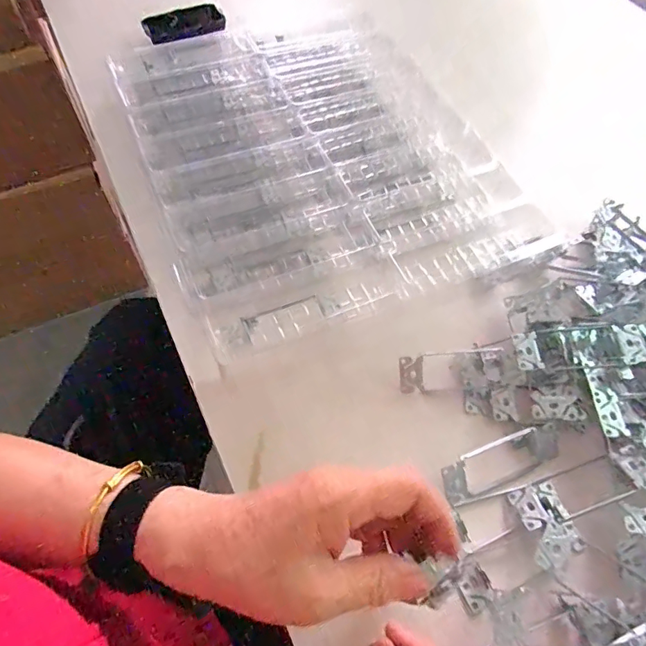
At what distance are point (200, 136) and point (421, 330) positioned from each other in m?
0.302

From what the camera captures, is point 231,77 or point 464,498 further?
point 231,77

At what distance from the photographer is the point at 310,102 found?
54.3cm

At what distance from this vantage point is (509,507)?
36.5 cm

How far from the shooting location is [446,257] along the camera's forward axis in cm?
44.7

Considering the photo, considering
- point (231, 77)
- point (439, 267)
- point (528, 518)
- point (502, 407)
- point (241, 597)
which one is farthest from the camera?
point (231, 77)

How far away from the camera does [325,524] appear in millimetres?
230

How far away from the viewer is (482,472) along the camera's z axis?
0.380 meters

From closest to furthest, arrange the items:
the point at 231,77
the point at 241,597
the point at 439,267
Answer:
the point at 241,597 < the point at 439,267 < the point at 231,77

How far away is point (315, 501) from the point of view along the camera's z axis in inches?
9.13

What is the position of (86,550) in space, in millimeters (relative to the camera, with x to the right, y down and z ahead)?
(-129, 125, 252)

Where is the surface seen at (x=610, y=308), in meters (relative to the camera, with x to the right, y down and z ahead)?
(0.263, -0.014, 0.422)

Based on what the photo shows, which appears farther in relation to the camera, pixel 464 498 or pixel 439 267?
pixel 439 267

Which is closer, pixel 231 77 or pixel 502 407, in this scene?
pixel 502 407

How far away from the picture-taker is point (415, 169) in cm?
50.4

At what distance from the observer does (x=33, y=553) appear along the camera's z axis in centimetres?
24.1

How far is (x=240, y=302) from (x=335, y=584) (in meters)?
0.270

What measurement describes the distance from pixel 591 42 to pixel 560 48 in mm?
77

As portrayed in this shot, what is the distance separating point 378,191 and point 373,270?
119mm

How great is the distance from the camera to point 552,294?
0.423 meters

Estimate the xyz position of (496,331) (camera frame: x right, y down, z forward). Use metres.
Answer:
(0.170, 0.009, 0.452)

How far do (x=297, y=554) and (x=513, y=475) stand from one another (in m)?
0.230

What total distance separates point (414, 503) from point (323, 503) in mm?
49
